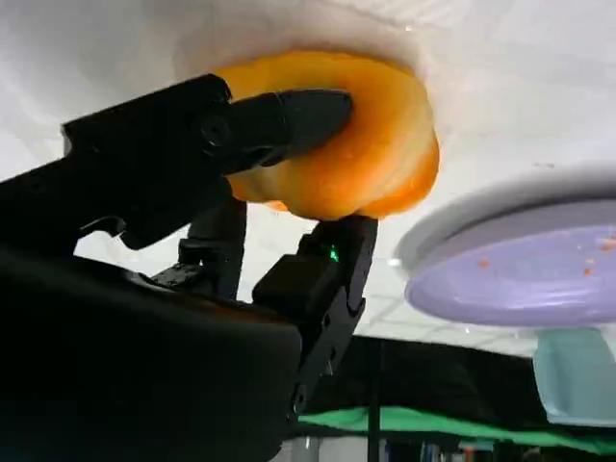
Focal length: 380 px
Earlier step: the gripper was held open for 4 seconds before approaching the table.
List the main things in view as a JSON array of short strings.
["black gripper", "orange bread roll", "purple plate", "pale blue-green object", "white surface", "green strip"]
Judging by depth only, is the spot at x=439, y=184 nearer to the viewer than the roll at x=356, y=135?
no
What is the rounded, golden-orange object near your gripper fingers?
It looks like a bread roll or bun.
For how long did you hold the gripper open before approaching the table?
4 seconds
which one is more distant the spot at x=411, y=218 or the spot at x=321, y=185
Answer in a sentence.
The spot at x=411, y=218 is further.
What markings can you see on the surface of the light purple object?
Small orange specks
